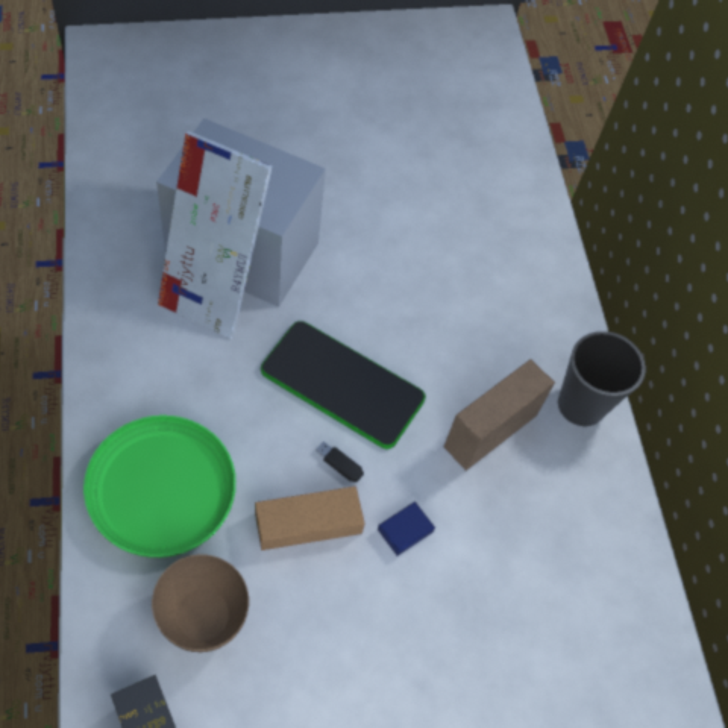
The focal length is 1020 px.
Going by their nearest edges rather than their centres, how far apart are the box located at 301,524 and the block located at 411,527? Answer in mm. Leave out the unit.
14
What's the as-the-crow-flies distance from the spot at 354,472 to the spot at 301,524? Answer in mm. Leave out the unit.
82
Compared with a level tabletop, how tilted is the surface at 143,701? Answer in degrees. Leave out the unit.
0
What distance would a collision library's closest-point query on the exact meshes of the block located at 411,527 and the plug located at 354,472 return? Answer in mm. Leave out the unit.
48
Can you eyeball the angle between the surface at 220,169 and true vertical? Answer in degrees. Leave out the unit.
23
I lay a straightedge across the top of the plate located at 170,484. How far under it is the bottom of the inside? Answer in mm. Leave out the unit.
15
